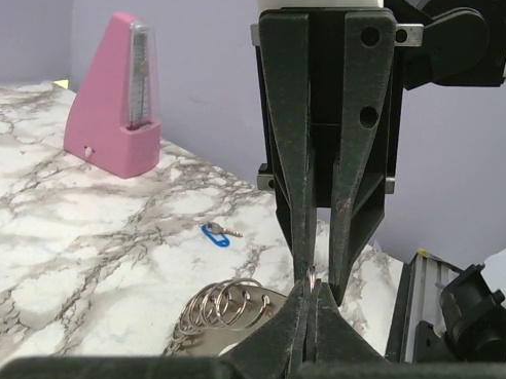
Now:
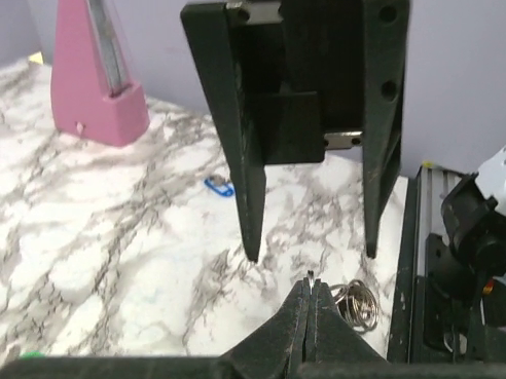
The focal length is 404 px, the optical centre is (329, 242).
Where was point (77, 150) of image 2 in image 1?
[79, 172]
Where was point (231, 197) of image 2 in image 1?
[227, 248]
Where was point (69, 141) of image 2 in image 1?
[73, 162]
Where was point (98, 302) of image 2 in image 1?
[59, 331]
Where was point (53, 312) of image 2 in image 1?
[5, 334]
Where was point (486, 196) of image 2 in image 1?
[493, 290]
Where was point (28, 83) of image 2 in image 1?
[47, 103]
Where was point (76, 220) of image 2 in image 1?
[59, 240]
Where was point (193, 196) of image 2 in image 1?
[188, 239]
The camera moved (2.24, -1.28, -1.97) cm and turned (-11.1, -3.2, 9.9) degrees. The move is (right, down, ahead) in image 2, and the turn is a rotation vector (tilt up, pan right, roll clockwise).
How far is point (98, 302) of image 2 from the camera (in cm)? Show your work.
Match in image 1: (59, 331)
Lens distortion: small
Without the rotation = (59, 331) rotated by (11.1, 3.2, -9.9) degrees = (110, 290)
Shift in x = 110 - 98 = 12 px
Pixels from centre = 110 - 329 = -219 px
Depth = (focal length * move right - pixels from centre * move ahead) / shift = (404 * 2.24 - (-219) * (-1.97)) / 12 = (904.96 - 431.43) / 12 = 473.53 / 12 = 39.5 cm
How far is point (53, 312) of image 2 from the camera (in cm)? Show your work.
Match in image 1: (5, 334)
Lens distortion: too large to triangulate
Depth: about 37.2 cm
